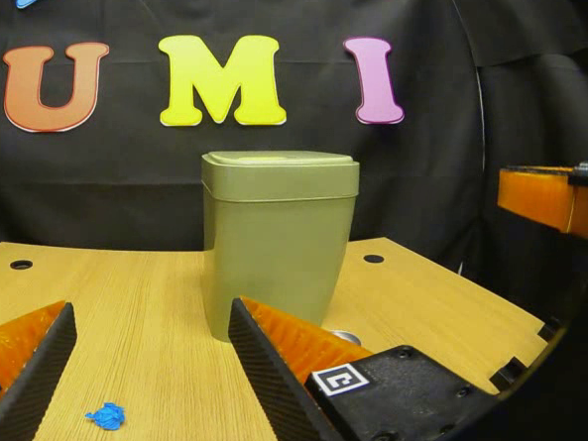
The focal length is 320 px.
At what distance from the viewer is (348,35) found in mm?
795

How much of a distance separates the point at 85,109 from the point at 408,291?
2.802 ft

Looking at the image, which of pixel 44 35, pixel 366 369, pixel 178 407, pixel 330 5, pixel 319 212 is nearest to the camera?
pixel 366 369

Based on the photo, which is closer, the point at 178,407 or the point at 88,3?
the point at 178,407

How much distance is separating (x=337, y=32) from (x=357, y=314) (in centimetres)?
82.0

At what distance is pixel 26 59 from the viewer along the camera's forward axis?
473 mm

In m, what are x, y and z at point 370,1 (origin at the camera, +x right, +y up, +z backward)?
(0.351, 0.751, -0.802)

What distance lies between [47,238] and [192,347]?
532 millimetres

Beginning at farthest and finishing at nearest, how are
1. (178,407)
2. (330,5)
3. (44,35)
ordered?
(330,5) → (44,35) → (178,407)

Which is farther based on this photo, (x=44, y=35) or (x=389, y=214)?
(x=389, y=214)

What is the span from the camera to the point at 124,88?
0.614 m

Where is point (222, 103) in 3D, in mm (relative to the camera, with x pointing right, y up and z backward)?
(-163, 328, -725)

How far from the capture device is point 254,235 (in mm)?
361

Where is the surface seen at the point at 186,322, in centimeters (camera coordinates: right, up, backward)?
(-14.7, -18.0, -44.3)

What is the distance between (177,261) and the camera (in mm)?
653

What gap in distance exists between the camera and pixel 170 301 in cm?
49.0

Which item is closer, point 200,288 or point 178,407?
point 178,407

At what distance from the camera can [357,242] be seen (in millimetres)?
874

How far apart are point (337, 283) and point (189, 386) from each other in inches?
14.80

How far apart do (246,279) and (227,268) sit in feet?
0.099

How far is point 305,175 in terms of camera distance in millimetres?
353

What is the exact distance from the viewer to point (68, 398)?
0.233m

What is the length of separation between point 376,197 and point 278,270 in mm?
615
